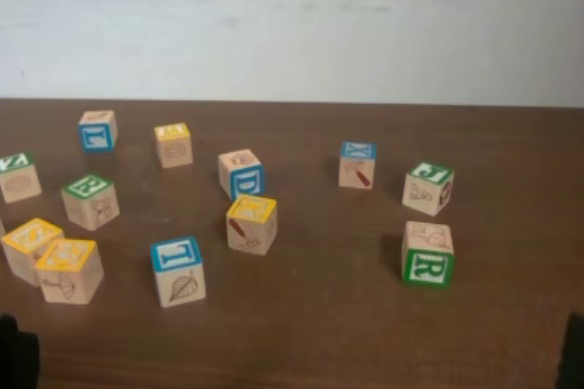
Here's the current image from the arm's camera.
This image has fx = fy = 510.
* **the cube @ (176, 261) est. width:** 1.1 inches
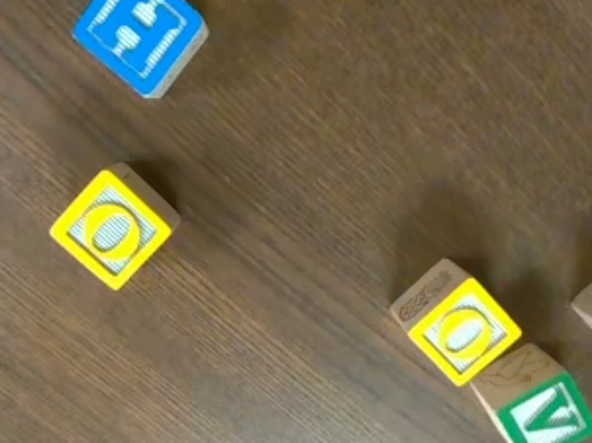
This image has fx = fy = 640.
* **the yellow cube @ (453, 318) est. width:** 1.6 inches
